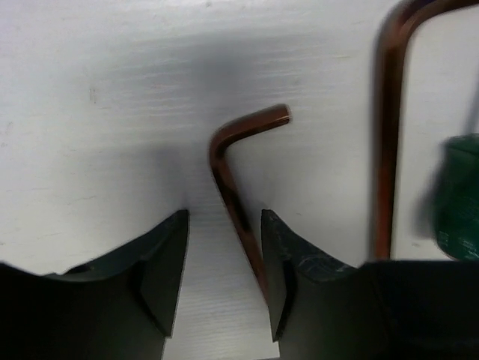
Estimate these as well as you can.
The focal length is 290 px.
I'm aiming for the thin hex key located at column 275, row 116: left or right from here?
right
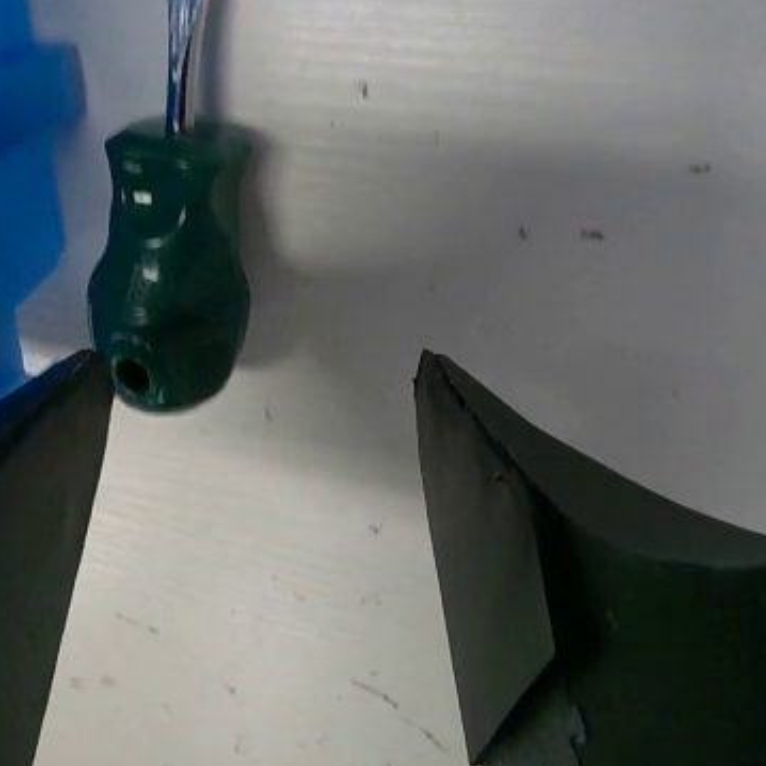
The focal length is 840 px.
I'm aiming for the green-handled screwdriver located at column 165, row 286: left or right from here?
left
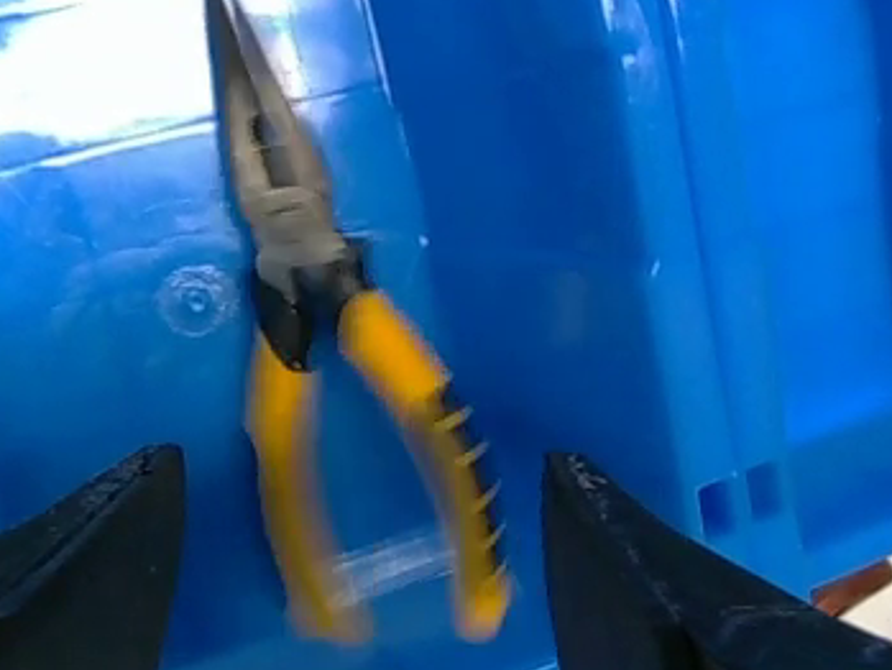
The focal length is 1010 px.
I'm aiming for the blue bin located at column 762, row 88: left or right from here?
right
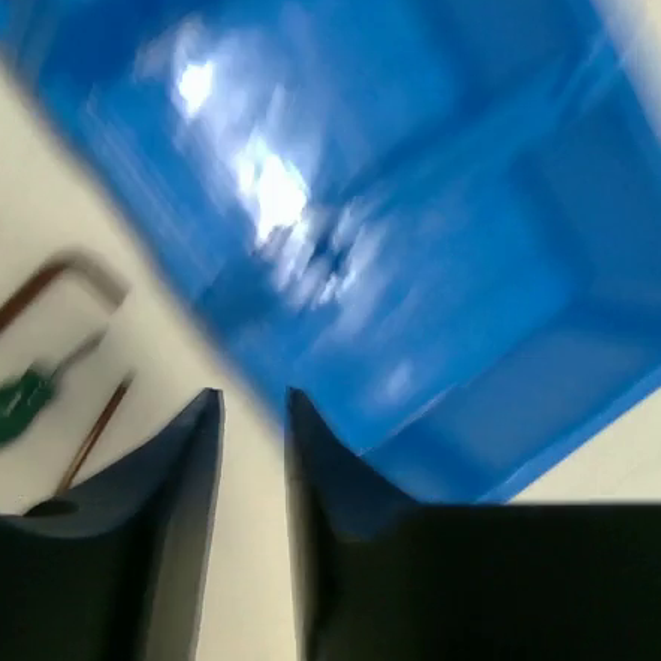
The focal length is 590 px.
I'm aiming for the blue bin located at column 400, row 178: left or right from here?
right
